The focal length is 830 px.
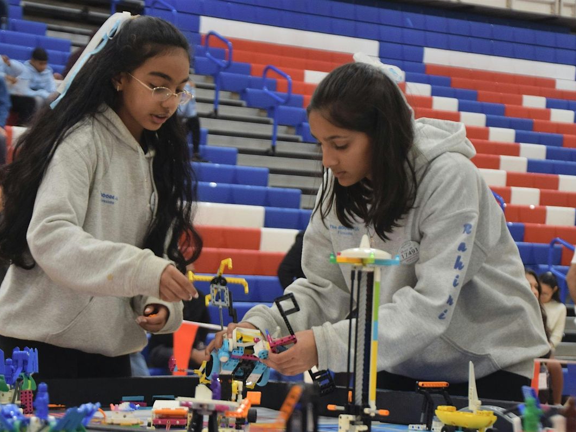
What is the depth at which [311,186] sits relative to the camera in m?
7.86

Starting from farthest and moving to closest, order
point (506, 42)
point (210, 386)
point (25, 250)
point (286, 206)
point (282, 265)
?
point (506, 42)
point (286, 206)
point (282, 265)
point (25, 250)
point (210, 386)

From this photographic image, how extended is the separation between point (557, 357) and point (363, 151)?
4710 mm

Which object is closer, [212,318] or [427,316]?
[427,316]

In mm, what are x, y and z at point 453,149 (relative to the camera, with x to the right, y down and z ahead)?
(343, -138, 1712)

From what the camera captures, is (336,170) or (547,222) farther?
(547,222)

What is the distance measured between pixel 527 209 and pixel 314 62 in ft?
11.3

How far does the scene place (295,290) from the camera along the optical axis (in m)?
1.91

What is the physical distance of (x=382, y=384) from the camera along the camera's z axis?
187cm

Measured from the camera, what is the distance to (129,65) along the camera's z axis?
1.87 meters

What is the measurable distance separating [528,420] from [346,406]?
269 mm

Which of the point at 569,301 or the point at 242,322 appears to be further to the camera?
the point at 569,301

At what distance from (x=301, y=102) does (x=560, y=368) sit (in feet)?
19.2

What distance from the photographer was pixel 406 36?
11402mm

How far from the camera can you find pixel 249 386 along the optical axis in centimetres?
167

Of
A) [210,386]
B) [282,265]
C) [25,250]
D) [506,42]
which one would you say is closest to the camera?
[210,386]

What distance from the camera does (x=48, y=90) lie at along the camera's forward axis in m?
6.76

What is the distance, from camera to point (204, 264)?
566 cm

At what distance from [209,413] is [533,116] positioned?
10203 millimetres

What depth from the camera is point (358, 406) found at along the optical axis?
1.17 meters

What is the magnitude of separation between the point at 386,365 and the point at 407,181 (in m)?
0.37

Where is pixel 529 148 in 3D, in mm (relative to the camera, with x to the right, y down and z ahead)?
(2776, -778, 9496)

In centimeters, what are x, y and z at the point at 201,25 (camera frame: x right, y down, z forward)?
(-103, -228, 986)
